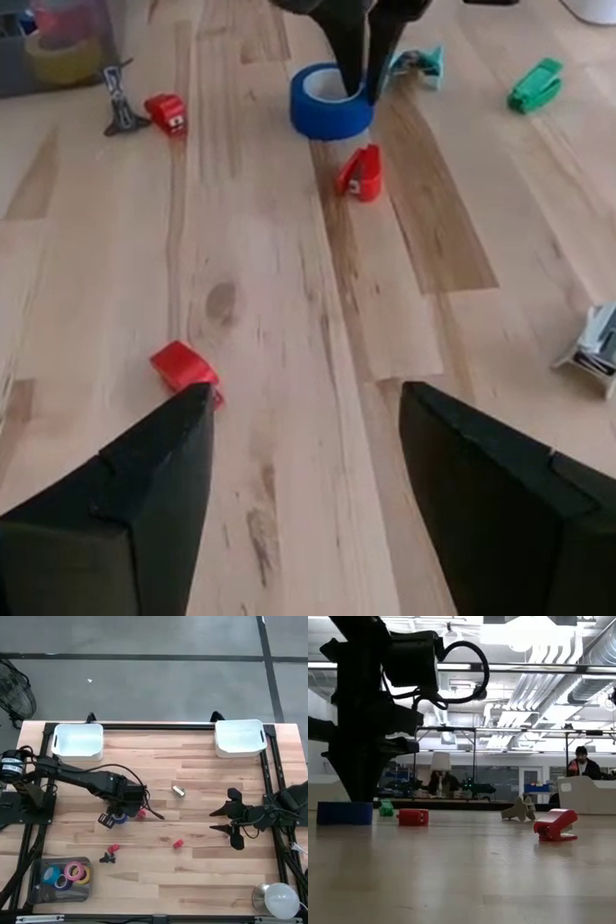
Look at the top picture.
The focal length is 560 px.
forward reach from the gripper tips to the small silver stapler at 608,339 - 5.3 inches
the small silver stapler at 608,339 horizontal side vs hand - right
